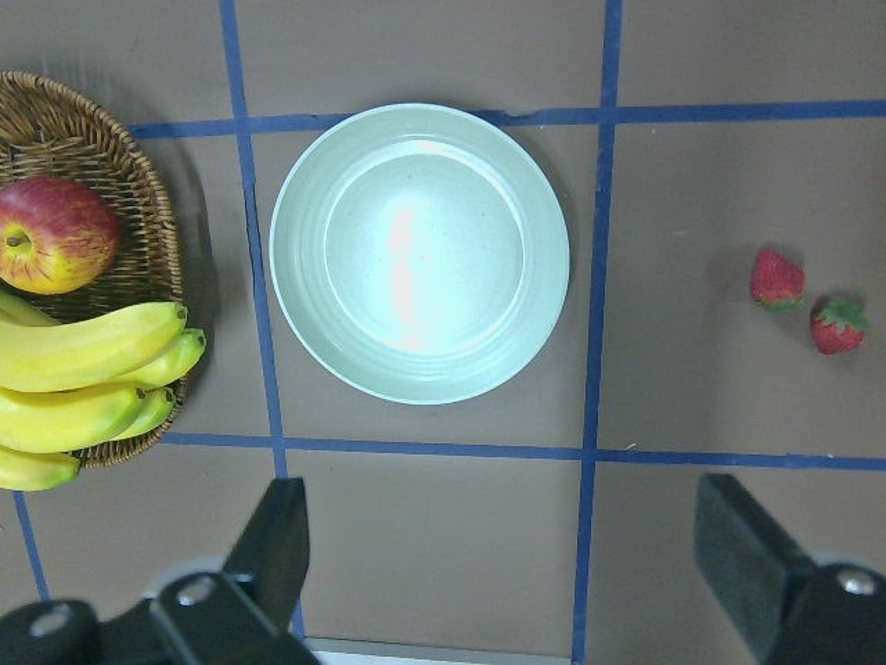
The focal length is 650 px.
1. If each had a box made to fit it snugly and you swapped their boxes, which would not fit in its new box, the plate at (420, 243) or the red strawberry at (777, 280)?
The plate.
2. Is it a mistake to try to cover the red strawberry at (777, 280) with a cloth cut exactly to the outline of the plate at (420, 243)?
No.
3. Poking the red strawberry at (777, 280) so it moves away from the image's vertical centre line: right or left side?
Left.
